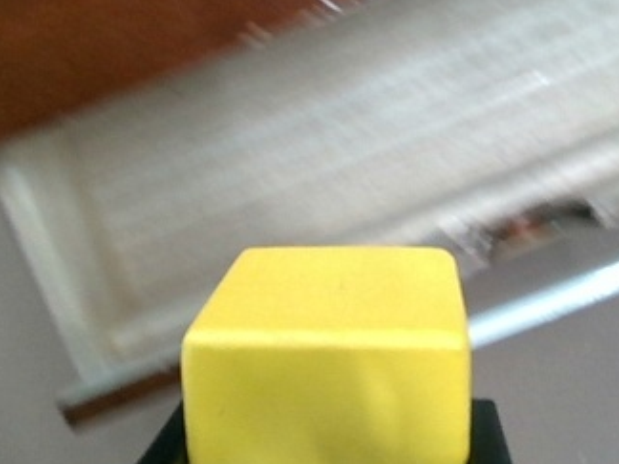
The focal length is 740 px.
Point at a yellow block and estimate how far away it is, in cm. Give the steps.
Pixel: (323, 354)
Edge pixels: (186, 415), (469, 415)
Span in the image = 469 - 186 = 283 px
Real span: about 4.9 cm
Distance from the camera = focal length * real span / span in the image = 740 * 4.9 / 283 = 12.8 cm
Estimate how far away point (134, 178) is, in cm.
29.7
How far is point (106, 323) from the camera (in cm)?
26.5
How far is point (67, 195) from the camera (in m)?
0.273
